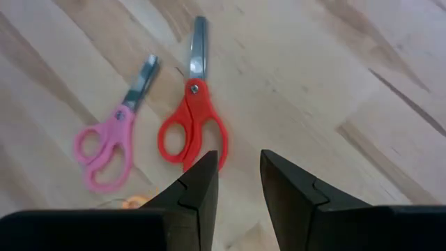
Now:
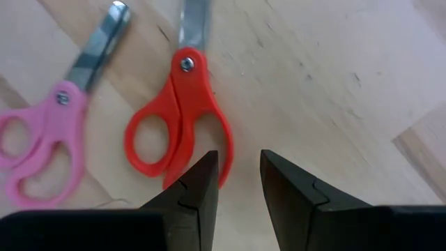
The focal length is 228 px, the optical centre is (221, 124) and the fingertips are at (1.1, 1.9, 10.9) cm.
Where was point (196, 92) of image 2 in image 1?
[201, 106]
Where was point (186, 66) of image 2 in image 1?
[194, 90]
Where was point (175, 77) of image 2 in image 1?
[187, 97]
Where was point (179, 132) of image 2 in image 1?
[192, 133]
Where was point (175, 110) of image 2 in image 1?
[189, 119]
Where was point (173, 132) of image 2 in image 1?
[188, 133]
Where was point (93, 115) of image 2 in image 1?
[138, 125]
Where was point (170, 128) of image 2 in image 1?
[186, 131]
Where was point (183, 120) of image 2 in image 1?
[194, 125]
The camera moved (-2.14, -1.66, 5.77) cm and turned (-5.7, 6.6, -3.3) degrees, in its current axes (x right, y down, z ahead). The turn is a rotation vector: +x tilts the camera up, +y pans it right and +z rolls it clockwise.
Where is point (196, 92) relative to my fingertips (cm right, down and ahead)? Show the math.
Same point in image 1: (201, 106)
Lens distortion: small
Without the rotation = (201, 106) rotated by (5.7, -6.6, 3.3) degrees = (175, 80)
Shift in x = 175 - 196 = -21 px
Pixels from centre = 175 - 221 = -46 px
Depth = (focal length * move right - pixels from centre * move ahead) / shift = (228 * (-2.14) - (-46) * 5.77) / (-21) = (-487.92 - (-265.42)) / (-21) = -222.5 / (-21) = 10.6 cm
Right of the camera = (x - centre x) * depth / focal length = (196 - 221) * 10.6 / 228 = -1.2 cm
Down from the camera = (y - centre y) * depth / focal length = (92 - 124) * 10.6 / 228 = -1.5 cm
Offset = (right, down, depth) - fingertips = (-1.2, -1.5, 10.6) - (1.1, 1.9, 10.9) = (-2.3, -3.4, -0.3) cm
Between the fingers? no
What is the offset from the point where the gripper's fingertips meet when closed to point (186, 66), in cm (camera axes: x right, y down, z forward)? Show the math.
Same point in image 1: (194, 90)
Lens distortion: small
Without the rotation = (194, 90) rotated by (5.7, -6.6, 3.3) degrees = (169, 63)
Shift in x = 169 - 186 = -17 px
Pixels from centre = 169 - 221 = -52 px
Depth = (focal length * move right - pixels from centre * move ahead) / shift = (228 * (-2.14) - (-52) * 5.77) / (-17) = (-487.92 - (-300.04)) / (-17) = -187.88 / (-17) = 11.1 cm
Right of the camera = (x - centre x) * depth / focal length = (186 - 221) * 11.1 / 228 = -1.7 cm
Down from the camera = (y - centre y) * depth / focal length = (66 - 124) * 11.1 / 228 = -2.8 cm
Offset = (right, down, depth) - fingertips = (-1.7, -2.8, 11.1) - (1.1, 1.9, 10.9) = (-2.8, -4.7, 0.2) cm
Between the fingers? no
